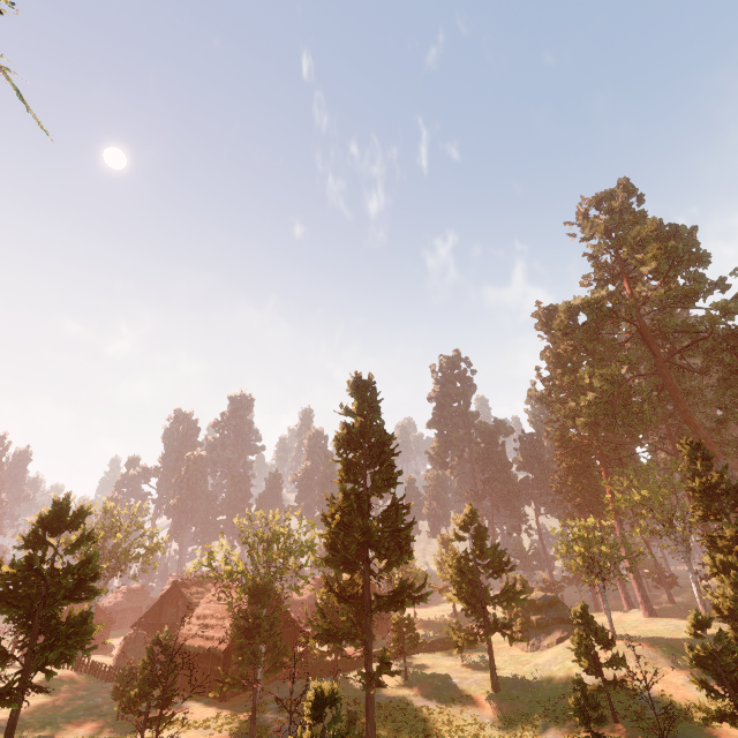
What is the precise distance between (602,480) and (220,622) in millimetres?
50796

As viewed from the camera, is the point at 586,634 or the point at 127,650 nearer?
the point at 586,634

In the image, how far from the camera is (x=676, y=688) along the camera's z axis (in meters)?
25.1

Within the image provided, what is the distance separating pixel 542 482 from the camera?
228 ft

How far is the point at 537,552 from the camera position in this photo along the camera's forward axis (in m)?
71.1

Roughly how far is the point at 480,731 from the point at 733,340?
47.0m

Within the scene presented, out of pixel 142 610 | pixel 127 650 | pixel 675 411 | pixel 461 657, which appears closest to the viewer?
pixel 461 657

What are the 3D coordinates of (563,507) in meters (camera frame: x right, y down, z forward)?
(34.29, 24.52, 65.12)

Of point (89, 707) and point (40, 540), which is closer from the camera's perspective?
point (40, 540)

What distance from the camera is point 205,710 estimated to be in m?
27.8

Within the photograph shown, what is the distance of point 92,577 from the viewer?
694 inches

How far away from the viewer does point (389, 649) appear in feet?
109

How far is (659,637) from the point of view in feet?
108

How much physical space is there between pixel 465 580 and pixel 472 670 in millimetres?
10198

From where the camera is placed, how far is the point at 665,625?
126 ft

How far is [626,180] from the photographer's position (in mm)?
54844

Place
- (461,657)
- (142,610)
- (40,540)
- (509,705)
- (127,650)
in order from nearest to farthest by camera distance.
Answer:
1. (40,540)
2. (509,705)
3. (461,657)
4. (127,650)
5. (142,610)

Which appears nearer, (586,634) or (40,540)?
(40,540)

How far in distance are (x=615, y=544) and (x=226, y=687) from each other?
117 feet

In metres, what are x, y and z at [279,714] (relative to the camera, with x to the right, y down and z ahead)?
(-6.41, 24.77, 26.47)

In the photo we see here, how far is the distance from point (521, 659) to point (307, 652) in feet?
68.4

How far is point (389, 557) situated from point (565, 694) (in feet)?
54.7

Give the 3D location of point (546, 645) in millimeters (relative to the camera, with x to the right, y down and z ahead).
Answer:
(17464, 27248, 36406)
